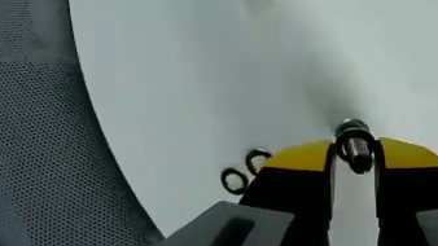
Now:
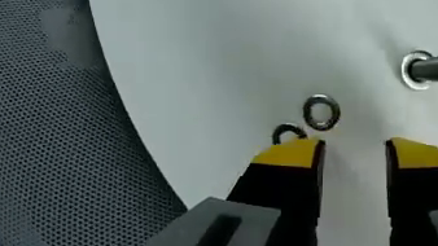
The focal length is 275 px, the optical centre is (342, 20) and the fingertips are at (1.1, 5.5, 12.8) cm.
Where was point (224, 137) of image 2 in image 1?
[192, 161]
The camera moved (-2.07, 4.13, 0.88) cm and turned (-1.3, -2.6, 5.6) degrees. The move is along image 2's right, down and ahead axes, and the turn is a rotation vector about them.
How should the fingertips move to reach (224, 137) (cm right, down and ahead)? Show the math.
In image 1: (192, 161)
Lens distortion: too large to triangulate
Depth by eye ~ 13.6 cm
Right of the camera ~ -6.7 cm
Down from the camera ~ 6.7 cm
From the fingertips = (right, down, depth) - fingertips = (-6.7, 6.7, 13.6) - (1.1, 5.5, 12.8) = (-7.8, 1.2, 0.8) cm
Between the fingers? no
